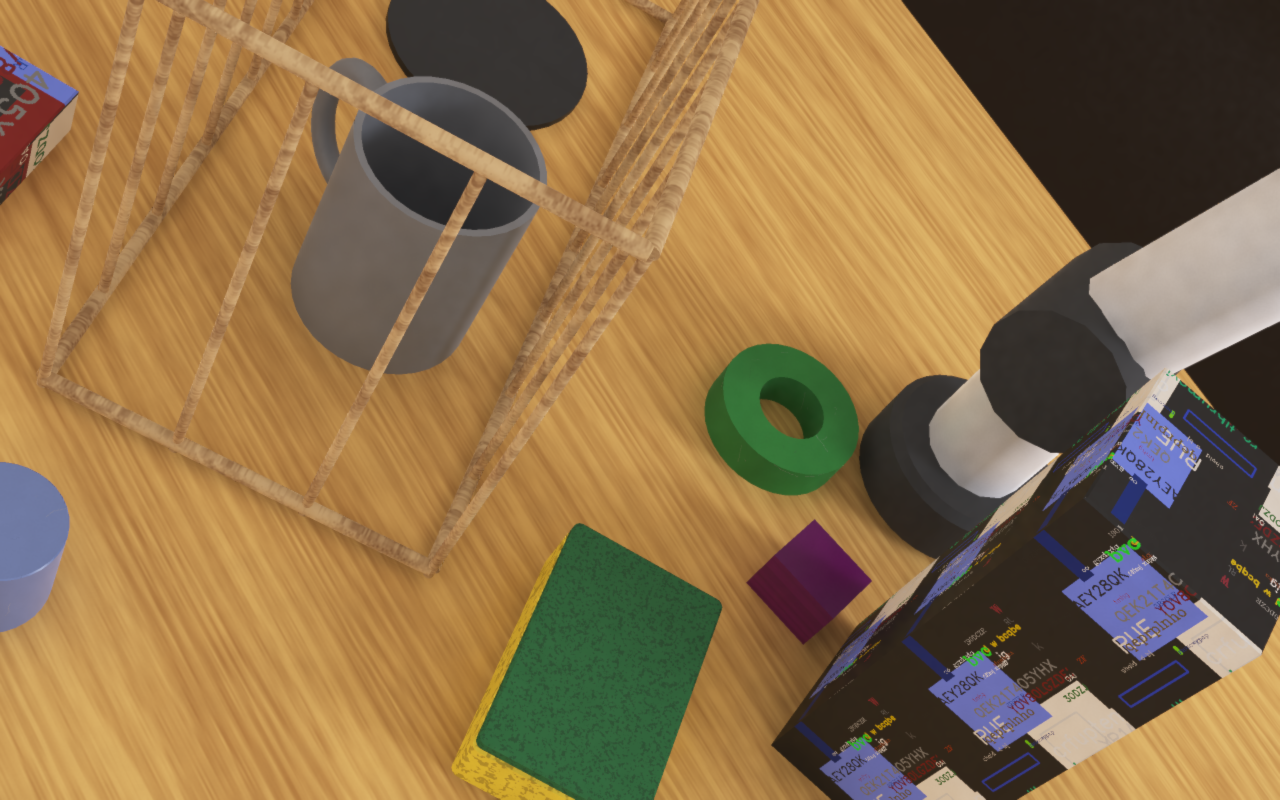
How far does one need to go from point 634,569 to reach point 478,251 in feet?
0.440

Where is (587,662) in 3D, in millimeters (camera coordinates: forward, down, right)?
(604, 95, -19)

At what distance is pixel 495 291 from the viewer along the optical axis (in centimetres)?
72.4

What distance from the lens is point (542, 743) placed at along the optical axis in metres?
0.579

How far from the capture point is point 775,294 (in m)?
0.794

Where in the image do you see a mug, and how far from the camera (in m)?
(394, 243), 0.613 m

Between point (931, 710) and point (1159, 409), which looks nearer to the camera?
point (1159, 409)

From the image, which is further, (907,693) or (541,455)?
(541,455)

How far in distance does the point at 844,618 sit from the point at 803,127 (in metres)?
0.286

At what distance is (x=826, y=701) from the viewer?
0.623 meters

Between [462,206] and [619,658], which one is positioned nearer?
[462,206]

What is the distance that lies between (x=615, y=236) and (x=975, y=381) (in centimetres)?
28.4

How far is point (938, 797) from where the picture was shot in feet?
2.026

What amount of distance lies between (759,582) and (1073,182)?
0.699 meters

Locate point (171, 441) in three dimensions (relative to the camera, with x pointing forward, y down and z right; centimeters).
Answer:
(61.3, 1.5, -17.3)

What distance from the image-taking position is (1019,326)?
2.146ft

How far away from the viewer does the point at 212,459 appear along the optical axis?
0.616 metres

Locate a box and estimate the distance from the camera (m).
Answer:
[1058,615], 0.534 m

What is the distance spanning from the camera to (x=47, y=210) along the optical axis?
652 mm
